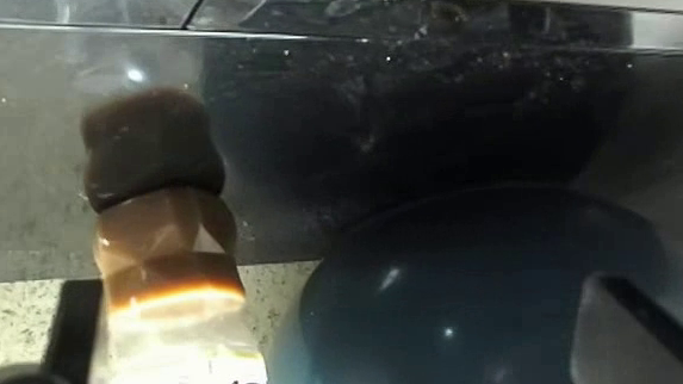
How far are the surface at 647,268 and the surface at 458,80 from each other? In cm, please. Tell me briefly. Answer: 17.5 cm or so.
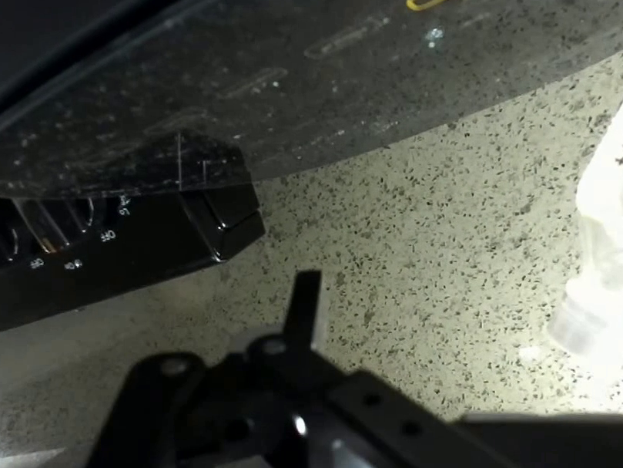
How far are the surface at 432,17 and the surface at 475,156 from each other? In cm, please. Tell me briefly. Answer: 23.1 cm or so.
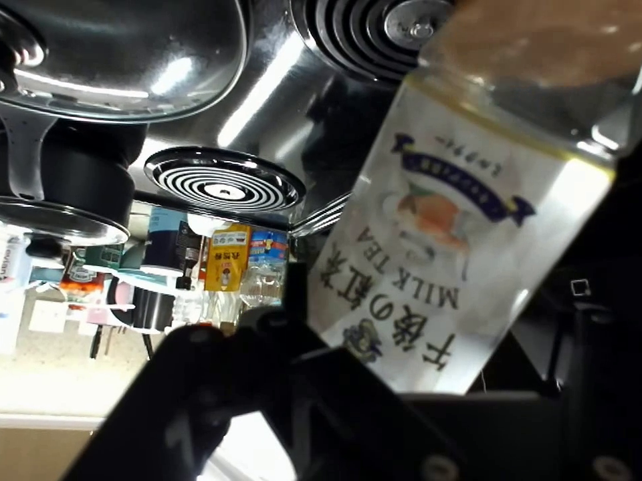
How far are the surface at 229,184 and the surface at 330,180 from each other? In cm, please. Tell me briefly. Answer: 14.0 cm or so.
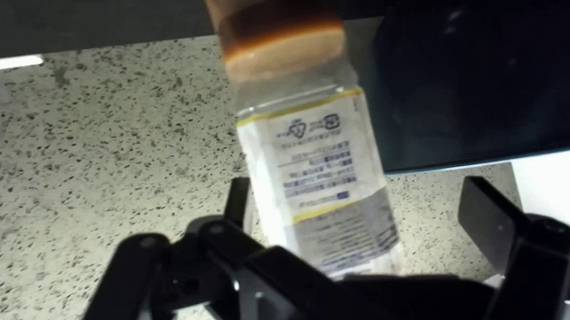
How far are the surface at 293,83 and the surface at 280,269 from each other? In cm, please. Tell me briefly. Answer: 7.5 cm or so.
